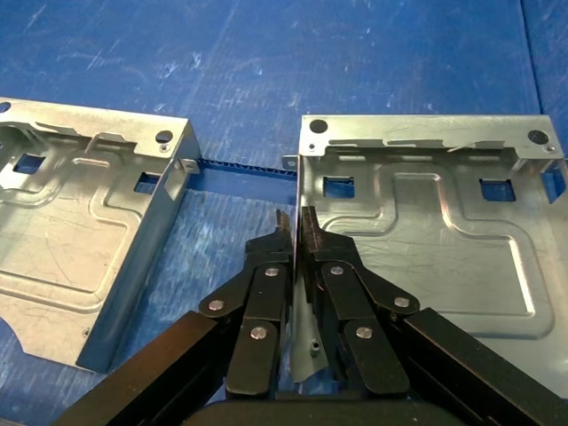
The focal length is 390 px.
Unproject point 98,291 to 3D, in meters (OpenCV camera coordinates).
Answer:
(-0.086, 0.036, 0.175)

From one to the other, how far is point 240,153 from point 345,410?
0.171 m

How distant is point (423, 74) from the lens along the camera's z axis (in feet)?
0.824

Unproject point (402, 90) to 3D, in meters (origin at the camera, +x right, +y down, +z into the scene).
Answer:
(0.073, -0.076, 0.243)

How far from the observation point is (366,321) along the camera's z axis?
0.301ft

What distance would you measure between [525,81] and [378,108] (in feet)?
0.320

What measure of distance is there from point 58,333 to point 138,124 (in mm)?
104

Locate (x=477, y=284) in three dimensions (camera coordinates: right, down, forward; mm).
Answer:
(83, 31, 167)

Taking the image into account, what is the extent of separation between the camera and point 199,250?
0.186 m

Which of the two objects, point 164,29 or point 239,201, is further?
point 164,29

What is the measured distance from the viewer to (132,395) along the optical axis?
0.072 metres

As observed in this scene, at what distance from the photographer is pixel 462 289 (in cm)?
16.7

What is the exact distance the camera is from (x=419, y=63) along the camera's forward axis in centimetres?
25.7

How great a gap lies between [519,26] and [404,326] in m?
0.276

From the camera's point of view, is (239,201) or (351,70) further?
(351,70)

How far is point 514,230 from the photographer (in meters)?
0.177

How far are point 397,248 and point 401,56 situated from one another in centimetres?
15.0

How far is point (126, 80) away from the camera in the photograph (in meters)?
0.253

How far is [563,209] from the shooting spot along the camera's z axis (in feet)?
0.574

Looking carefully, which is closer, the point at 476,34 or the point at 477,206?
the point at 477,206

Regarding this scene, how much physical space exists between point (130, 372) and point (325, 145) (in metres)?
0.129
